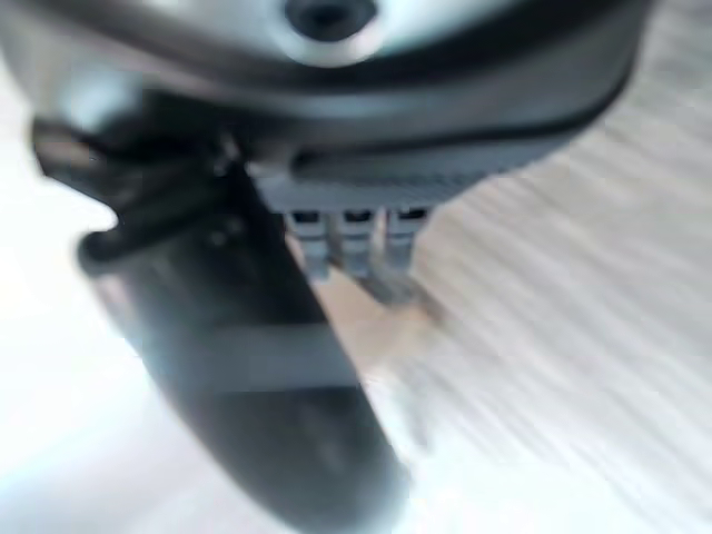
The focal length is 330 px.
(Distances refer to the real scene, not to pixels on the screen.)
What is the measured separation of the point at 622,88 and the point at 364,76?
5.2cm

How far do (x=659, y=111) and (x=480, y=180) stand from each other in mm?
716

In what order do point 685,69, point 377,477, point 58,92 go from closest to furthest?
point 58,92
point 377,477
point 685,69

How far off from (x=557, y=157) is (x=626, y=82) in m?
0.786

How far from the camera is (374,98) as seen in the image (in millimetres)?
57

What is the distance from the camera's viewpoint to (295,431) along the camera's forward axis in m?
0.084

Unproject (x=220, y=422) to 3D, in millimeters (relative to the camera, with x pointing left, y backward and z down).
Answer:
(33, -82, 35)

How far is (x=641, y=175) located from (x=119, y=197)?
0.823 meters

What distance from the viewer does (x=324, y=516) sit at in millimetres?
90

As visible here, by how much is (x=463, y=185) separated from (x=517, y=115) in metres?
0.026

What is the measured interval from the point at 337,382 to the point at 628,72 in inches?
3.63

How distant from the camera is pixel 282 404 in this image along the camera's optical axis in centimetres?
8.2

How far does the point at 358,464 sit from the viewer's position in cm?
9.3

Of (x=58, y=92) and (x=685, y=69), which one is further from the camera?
(x=685, y=69)

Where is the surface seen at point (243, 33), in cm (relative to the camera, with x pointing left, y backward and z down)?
(1.7, -5.1, -3.7)

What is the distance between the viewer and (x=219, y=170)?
0.070 meters

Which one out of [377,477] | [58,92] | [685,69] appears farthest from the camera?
[685,69]

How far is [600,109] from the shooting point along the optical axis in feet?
0.217

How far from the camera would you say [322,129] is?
64 millimetres

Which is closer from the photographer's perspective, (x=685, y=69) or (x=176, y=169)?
(x=176, y=169)

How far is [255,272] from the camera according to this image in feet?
0.274

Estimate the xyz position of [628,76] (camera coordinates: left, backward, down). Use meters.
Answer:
(-0.052, -0.063, -0.039)

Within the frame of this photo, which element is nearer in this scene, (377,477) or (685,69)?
(377,477)
